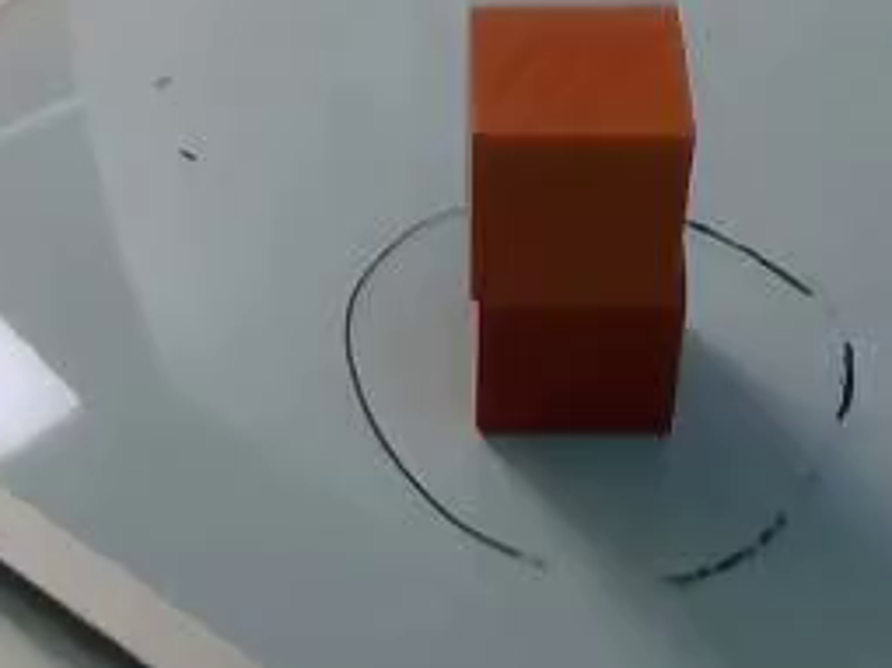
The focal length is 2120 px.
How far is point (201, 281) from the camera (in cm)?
58.5
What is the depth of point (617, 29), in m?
0.490
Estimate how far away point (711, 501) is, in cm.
52.9
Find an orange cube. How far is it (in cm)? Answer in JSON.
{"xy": [578, 138], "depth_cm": 46.5}
